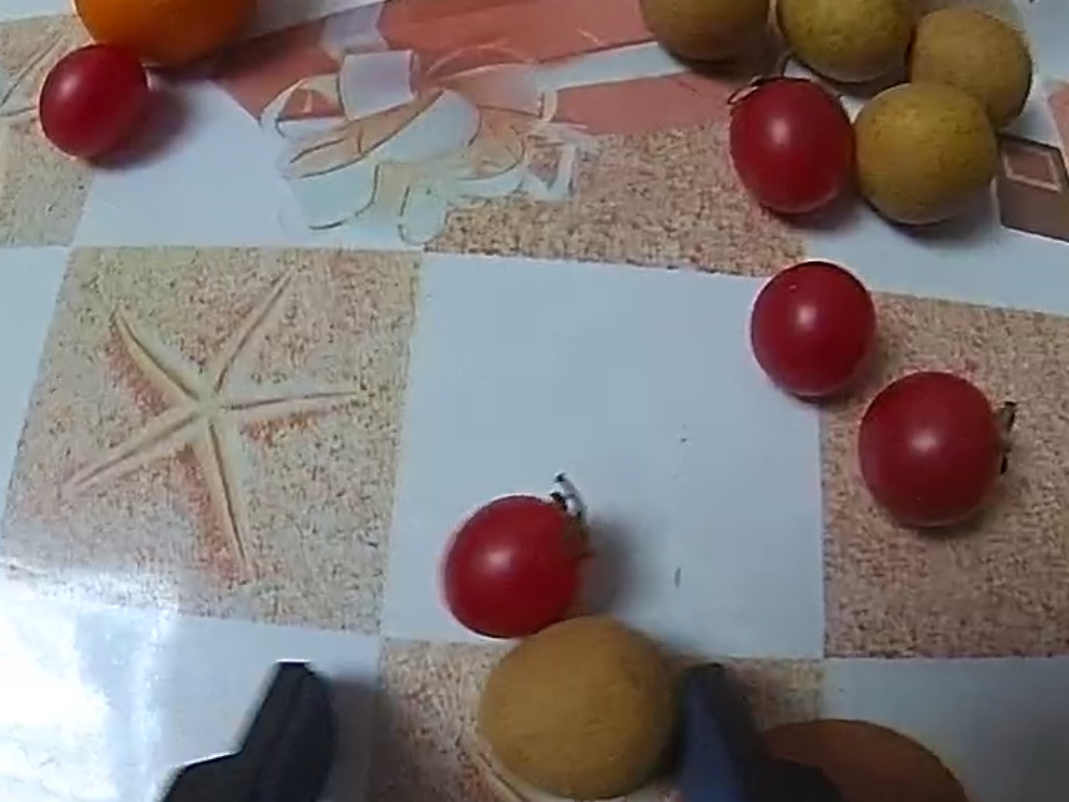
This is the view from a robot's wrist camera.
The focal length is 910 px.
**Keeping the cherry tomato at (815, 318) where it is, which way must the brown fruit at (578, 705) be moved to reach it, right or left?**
Right.

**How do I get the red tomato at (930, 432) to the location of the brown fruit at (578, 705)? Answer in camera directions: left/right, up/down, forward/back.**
5.2 centimeters left, 3.4 centimeters down, 1.0 centimeters back.

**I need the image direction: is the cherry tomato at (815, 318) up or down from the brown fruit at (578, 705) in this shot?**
Up.

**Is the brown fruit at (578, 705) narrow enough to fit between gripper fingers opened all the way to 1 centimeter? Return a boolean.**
False

